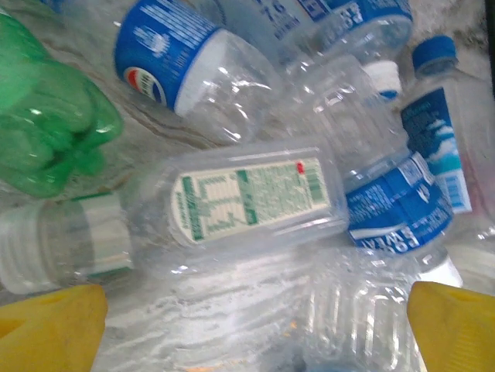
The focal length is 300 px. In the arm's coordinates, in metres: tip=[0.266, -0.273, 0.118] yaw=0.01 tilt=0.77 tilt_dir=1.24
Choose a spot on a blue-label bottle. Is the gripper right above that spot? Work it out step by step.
Blue-label bottle: pixel (166, 54)
Where the gripper would land: (205, 285)
Error right in the image ~ -0.033 m
Error up in the image ~ 0.115 m
Image right, in the arm's axes = (cos(yaw), sin(yaw)) = (cos(0.01), sin(0.01)) = (1.000, 0.010)
Image up, in the arm's axes = (-sin(yaw), cos(yaw)) = (-0.010, 1.000)
Move = error right * image right + error up * image up = -0.033 * (1.000, 0.010) + 0.115 * (-0.010, 1.000) = (-0.034, 0.115) m
Target = tip + move = (0.266, -0.273) + (-0.034, 0.115) = (0.232, -0.158) m
Distance to move = sqrt((-0.034)**2 + 0.115**2) = 0.120 m
Lined up (within 0.02 m)? 0.120 >= 0.02, so no
